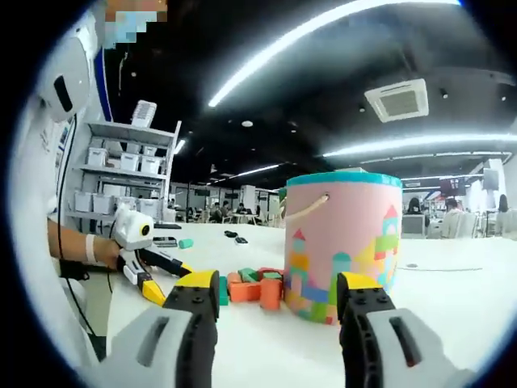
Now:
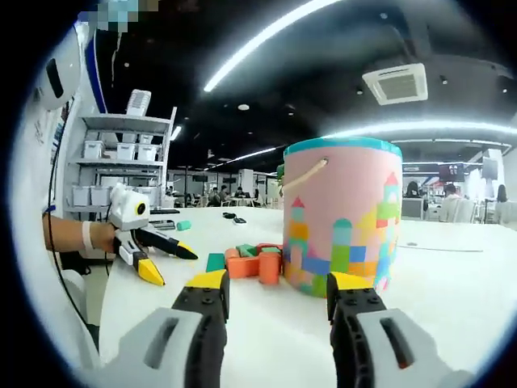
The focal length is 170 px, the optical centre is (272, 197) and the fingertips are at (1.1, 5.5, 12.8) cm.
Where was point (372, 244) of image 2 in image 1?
[371, 274]
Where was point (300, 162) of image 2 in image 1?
[302, 196]
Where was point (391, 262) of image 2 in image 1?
[389, 288]
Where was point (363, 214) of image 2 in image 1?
[362, 247]
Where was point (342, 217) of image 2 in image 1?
[341, 250]
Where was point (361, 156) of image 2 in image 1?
[362, 191]
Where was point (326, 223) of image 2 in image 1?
[326, 256]
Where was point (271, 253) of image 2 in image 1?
[273, 279]
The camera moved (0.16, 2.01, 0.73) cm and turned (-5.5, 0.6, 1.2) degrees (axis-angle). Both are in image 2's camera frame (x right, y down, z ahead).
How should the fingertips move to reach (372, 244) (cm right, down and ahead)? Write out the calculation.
Same point in image 1: (371, 274)
Lens distortion: too large to triangulate
Depth ≈ 16.4 cm
Right of the camera ≈ 11.4 cm
Down from the camera ≈ 5.3 cm
Offset = (right, down, depth) - fingertips = (11.4, 5.3, 16.4) - (1.1, 5.5, 12.8) = (10.3, -0.2, 3.6) cm
Between the fingers? no
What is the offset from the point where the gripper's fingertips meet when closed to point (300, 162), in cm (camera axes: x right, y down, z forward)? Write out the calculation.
Same point in image 1: (302, 196)
Lens distortion: small
With the camera's turn undone = (302, 196) rotated by (5.5, -0.6, -1.2) degrees = (300, 179)
Parallax in y = 179 - 162 = 17 px
Pixels from centre = 179 - 197 = -18 px
Depth = (focal length * move down - pixels from centre * move ahead) / parallax = (170 * 2.01 - (-18) * 0.73) / 17 = (341.7 - (-13.14)) / 17 = 354.84 / 17 = 20.9 cm
Right of the camera ≈ 3.6 cm
Down from the camera ≈ -4.4 cm
Offset = (right, down, depth) - fingertips = (3.6, -4.4, 20.9) - (1.1, 5.5, 12.8) = (2.5, -9.9, 8.1) cm
Between the fingers? no
